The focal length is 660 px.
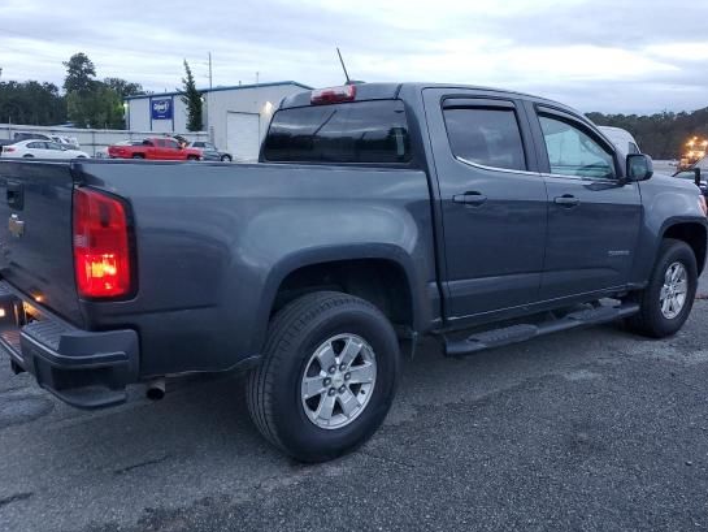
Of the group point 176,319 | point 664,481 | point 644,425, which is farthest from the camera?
point 644,425

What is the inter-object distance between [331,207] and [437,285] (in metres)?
0.88

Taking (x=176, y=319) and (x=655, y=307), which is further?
(x=655, y=307)

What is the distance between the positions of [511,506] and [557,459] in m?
0.57

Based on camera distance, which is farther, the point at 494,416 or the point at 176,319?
the point at 494,416

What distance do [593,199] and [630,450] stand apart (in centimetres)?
181

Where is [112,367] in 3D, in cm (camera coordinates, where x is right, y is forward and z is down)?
(-96, 260, 40)

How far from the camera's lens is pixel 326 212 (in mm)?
3147

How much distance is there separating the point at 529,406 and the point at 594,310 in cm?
124

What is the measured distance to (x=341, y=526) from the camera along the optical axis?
2785 mm

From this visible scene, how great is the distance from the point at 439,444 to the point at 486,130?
6.25ft

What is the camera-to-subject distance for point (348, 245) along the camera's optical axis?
3.21 meters

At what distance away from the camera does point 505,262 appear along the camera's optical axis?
13.3 feet

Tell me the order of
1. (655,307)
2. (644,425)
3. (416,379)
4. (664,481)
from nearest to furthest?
(664,481) < (644,425) < (416,379) < (655,307)

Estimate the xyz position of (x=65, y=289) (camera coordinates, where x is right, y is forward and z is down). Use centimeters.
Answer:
(-122, 277, 10)

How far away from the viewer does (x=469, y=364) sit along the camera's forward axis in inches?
193

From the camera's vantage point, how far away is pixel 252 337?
9.58 feet

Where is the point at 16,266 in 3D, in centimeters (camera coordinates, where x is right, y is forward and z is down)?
(-175, 339, 0)

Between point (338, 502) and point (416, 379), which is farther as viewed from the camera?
point (416, 379)

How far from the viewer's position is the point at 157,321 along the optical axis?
106 inches

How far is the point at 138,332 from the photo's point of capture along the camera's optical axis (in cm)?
267

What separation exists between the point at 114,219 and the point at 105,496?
130 cm

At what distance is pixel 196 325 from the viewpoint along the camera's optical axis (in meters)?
2.77
